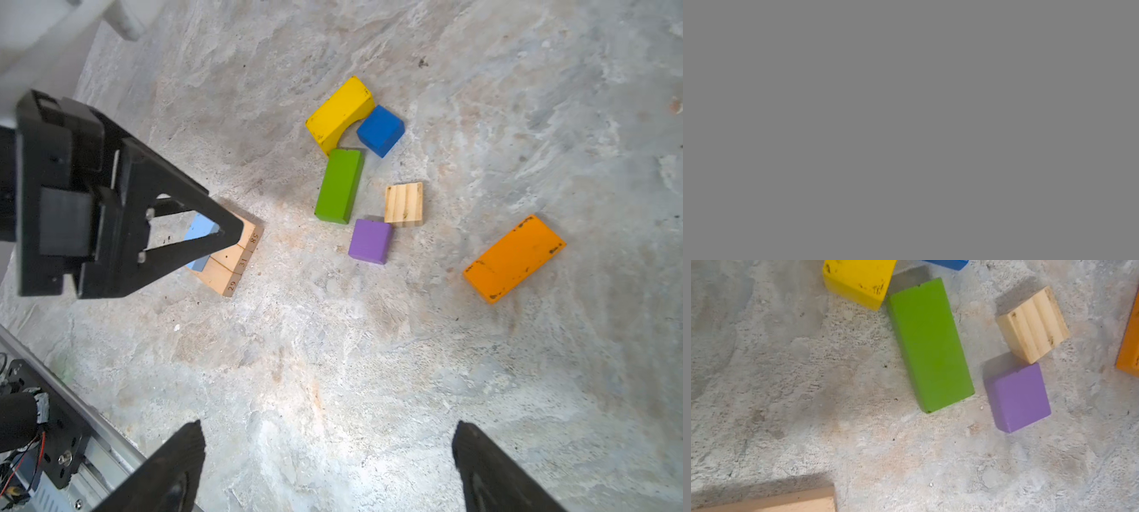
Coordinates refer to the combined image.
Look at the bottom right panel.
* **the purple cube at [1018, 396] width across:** 3.2 cm
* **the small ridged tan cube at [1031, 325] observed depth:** 17.0 cm
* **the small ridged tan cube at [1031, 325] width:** 3.3 cm
